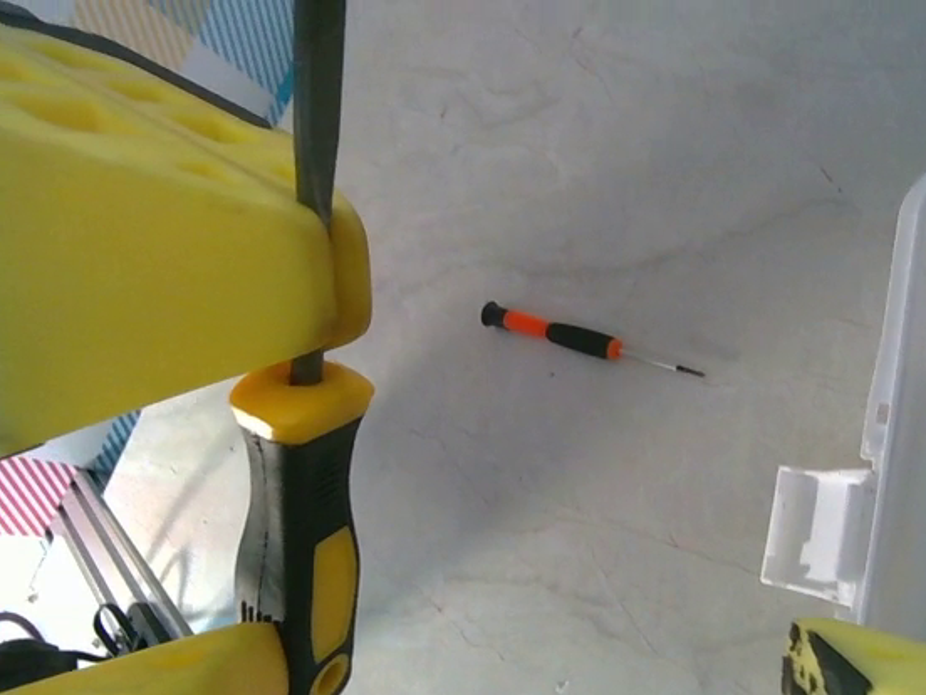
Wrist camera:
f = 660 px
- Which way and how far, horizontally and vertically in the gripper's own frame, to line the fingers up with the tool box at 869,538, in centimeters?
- 10.8 centimeters to the right; 5.7 centimeters down
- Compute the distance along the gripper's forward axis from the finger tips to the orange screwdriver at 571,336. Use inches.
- 11.1 inches
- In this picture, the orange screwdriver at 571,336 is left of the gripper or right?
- right
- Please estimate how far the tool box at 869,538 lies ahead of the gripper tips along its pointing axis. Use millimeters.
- 100 millimeters
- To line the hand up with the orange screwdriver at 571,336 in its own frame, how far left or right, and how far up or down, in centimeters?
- 2.6 centimeters to the right; 5.7 centimeters down
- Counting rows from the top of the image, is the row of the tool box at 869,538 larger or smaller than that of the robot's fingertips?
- smaller
